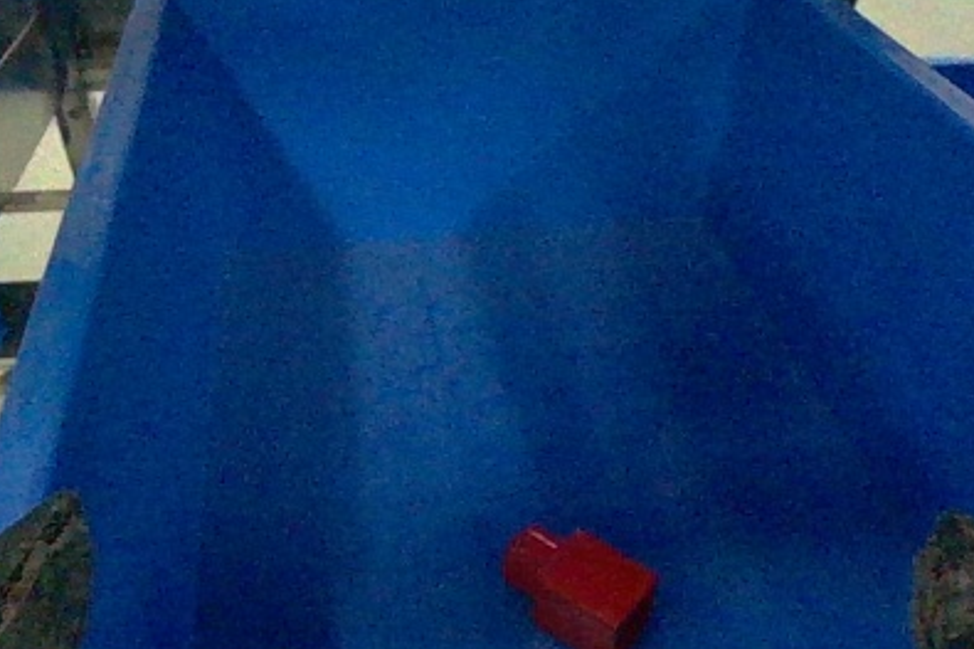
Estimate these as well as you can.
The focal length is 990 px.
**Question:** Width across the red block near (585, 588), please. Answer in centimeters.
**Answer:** 6.0 cm.

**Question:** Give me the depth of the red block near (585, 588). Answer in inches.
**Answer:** 14.8 in.

